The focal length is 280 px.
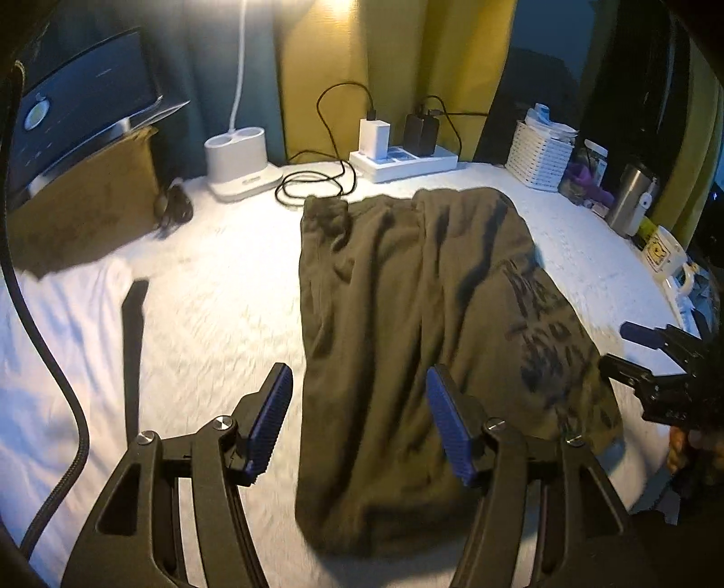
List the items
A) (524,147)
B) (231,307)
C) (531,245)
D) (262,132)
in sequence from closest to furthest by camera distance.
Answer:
(231,307) → (531,245) → (262,132) → (524,147)

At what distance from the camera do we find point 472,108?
1.220 ft

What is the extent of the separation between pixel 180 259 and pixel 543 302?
1.221 feet

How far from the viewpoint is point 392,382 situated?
172mm

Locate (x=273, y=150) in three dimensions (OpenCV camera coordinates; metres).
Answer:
(-0.138, -0.236, 0.380)

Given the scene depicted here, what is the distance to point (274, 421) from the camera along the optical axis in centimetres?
8.8

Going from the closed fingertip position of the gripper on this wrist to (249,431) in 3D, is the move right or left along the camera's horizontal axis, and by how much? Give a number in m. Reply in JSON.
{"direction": "left", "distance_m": 0.033}

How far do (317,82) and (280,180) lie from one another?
0.514 feet

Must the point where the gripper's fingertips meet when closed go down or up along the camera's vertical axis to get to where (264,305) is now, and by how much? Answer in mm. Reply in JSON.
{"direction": "up", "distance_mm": 30}

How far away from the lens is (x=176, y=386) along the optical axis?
169 mm

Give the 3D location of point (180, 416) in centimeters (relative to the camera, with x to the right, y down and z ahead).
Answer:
(-12.9, 8.4, 15.6)

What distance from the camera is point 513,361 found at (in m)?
0.172

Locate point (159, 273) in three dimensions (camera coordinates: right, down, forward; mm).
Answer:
(-211, -27, 235)

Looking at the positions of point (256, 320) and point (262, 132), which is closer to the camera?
point (256, 320)

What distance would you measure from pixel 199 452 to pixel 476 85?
0.531 meters

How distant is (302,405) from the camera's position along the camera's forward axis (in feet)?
0.520

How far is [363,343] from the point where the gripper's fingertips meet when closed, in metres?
0.059

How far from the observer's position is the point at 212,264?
9.84 inches

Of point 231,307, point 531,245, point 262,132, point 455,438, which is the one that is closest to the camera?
point 455,438

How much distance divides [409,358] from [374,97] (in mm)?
378

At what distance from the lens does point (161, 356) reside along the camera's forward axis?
18.2 centimetres

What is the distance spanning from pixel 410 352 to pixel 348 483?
0.094 metres

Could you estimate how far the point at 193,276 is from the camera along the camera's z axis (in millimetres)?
238

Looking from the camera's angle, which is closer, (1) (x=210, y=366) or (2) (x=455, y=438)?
(2) (x=455, y=438)

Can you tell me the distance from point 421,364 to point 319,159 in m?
0.380

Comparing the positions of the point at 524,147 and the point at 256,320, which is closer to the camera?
the point at 256,320

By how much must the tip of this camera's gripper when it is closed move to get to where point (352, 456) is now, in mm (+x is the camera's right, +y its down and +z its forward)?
(-4, 55, 11)
